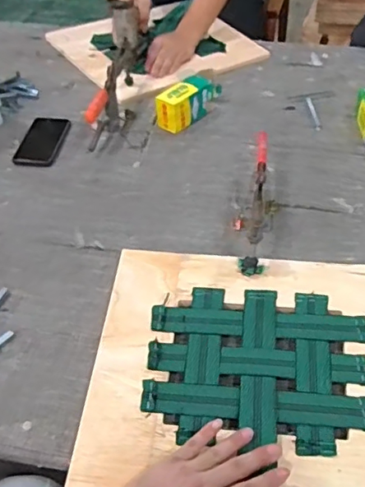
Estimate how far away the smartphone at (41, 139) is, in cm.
106.5
